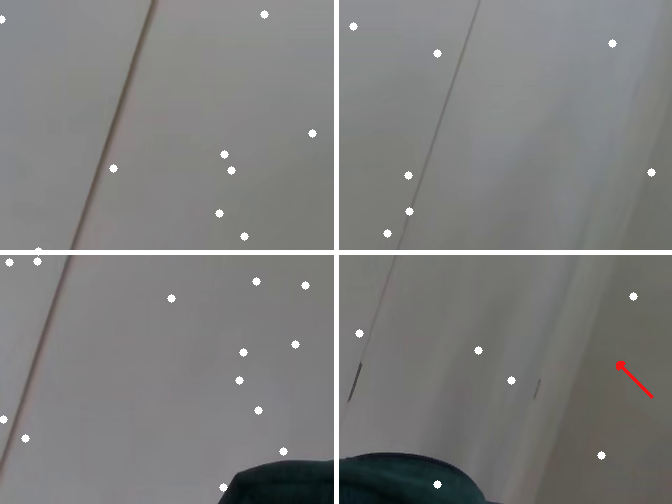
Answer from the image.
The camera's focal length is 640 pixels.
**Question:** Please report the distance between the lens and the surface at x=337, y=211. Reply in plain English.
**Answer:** The camera is 57.0 cm from the surface at x=337, y=211.

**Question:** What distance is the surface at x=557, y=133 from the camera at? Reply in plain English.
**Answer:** The camera is 96.8 cm from the surface at x=557, y=133.

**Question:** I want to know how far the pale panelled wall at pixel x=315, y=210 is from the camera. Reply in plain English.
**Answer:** Estimated at 54.4 cm.

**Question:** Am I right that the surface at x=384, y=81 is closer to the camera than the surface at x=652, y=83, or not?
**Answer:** yep

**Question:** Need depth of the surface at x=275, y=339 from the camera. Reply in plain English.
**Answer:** Estimated at 54.6 cm.

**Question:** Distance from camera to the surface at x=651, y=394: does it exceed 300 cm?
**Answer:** nope

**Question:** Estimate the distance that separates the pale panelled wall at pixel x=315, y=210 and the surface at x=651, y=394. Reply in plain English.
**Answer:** About 128.0 cm.

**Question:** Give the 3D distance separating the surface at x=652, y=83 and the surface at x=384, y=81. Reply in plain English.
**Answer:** Around 103.0 cm, point to point.

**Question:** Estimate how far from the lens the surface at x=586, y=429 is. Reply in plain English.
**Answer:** 155.7 cm.

